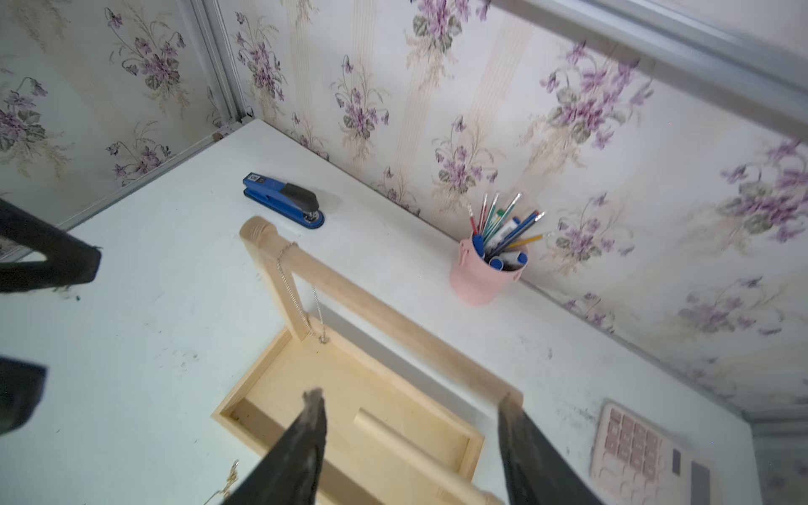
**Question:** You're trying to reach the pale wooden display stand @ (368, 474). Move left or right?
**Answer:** left

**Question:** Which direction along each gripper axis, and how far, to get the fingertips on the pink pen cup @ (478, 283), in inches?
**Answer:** 4 inches to the right, 6 inches down and 13 inches forward

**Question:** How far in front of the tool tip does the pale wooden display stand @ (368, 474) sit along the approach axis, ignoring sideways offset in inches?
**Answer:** about 5 inches

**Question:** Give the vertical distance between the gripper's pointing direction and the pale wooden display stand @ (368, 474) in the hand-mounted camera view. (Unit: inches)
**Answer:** 12 inches down

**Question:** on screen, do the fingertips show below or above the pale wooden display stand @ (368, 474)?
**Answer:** above

